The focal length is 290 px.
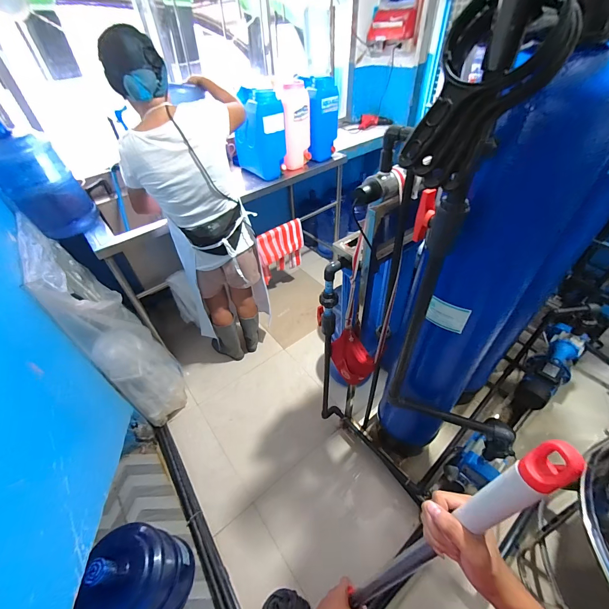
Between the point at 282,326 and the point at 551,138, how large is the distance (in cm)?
174.0

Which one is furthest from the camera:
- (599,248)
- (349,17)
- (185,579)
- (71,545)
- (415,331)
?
(349,17)

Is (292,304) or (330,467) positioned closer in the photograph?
(330,467)

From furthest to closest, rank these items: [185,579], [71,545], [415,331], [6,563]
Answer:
[185,579] > [415,331] > [71,545] > [6,563]

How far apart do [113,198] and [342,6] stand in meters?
1.984

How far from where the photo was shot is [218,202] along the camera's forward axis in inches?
43.45

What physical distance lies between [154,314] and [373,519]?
1.554 metres

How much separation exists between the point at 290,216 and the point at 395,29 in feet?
4.687

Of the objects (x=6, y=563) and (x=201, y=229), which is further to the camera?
(x=201, y=229)

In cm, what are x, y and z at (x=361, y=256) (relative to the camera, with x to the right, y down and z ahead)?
(15.4, -13.1, 79.8)

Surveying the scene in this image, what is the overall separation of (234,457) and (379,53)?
2809 millimetres

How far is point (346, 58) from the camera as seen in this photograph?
2.166 m

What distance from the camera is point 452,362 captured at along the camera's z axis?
35.44 inches

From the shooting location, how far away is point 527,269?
2.151ft

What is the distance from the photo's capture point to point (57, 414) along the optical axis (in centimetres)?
70.1

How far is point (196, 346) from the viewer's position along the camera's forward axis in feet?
5.847

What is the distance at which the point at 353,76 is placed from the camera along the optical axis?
2236 mm

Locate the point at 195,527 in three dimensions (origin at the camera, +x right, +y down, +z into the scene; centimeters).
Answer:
(-44.0, 90.1, 118.7)

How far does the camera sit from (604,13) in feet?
1.358

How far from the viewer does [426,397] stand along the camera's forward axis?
3.389ft

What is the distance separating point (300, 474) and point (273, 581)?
1.210 feet

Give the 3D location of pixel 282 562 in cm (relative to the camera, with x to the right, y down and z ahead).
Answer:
(-8.2, 98.5, 112.0)

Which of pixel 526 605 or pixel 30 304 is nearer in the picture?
pixel 526 605
